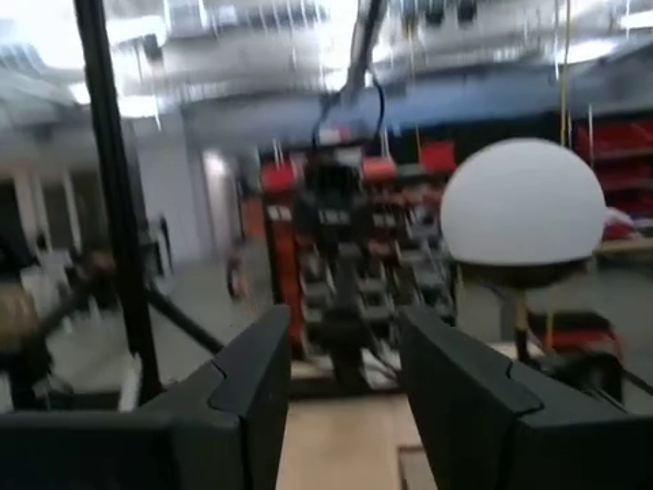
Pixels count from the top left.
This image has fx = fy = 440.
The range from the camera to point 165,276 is five hundred seventeen centimetres.
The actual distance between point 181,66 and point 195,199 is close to one hundred forty-eight centimetres.
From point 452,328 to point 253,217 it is two hundred seventy-four centimetres.
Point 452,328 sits nine centimetres from the camera.
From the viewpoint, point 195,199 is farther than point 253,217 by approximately two hundred twenty-eight centimetres.
